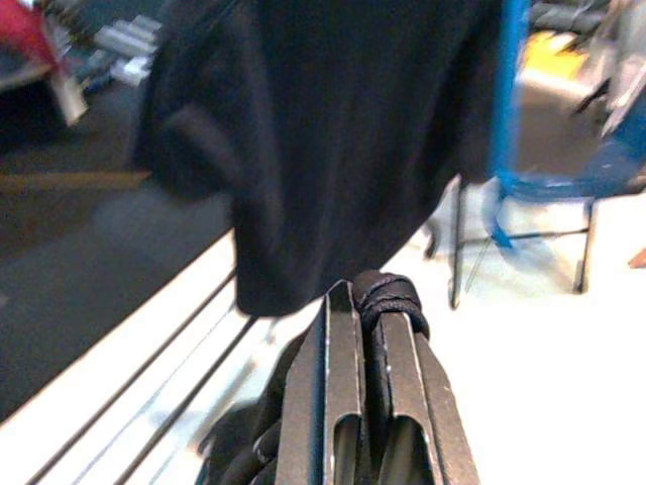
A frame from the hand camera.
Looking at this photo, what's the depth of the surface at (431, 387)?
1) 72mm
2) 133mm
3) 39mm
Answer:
1
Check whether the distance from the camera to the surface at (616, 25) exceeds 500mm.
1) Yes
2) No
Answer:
1
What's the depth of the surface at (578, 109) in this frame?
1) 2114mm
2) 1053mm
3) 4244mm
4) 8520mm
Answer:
2
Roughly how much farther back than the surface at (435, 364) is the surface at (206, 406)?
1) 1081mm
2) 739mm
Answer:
2
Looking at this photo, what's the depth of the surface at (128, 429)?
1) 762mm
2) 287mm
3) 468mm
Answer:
1
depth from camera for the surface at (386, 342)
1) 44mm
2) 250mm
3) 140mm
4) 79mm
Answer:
4
